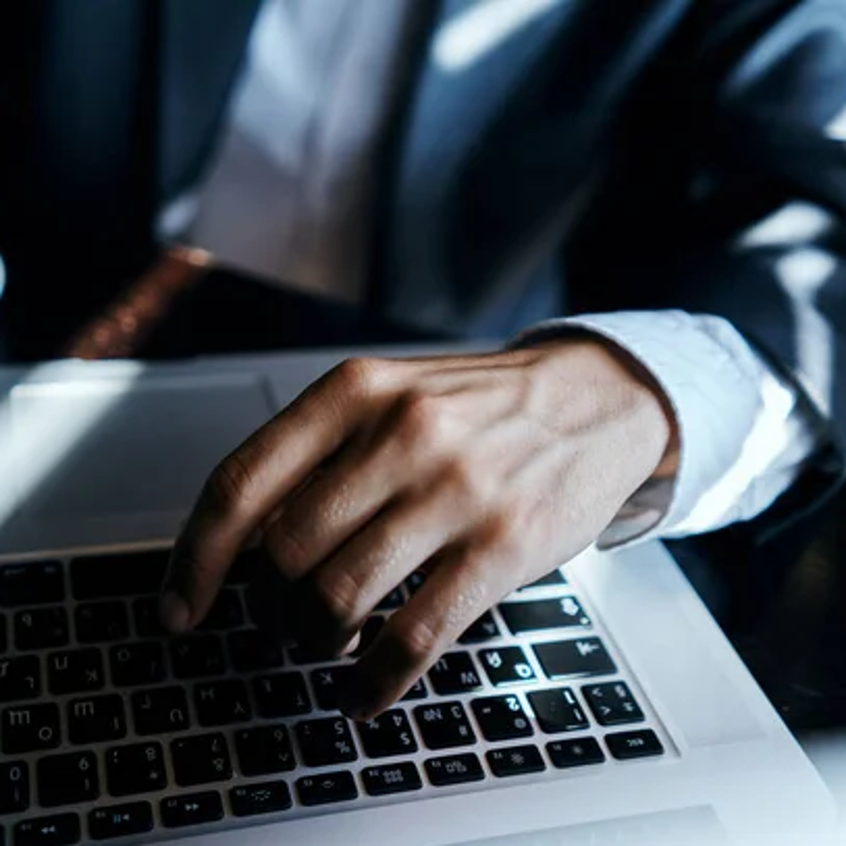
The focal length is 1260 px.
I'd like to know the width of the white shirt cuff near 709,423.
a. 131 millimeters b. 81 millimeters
b
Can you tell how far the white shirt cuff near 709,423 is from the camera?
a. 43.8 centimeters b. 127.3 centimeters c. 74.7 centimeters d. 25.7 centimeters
a
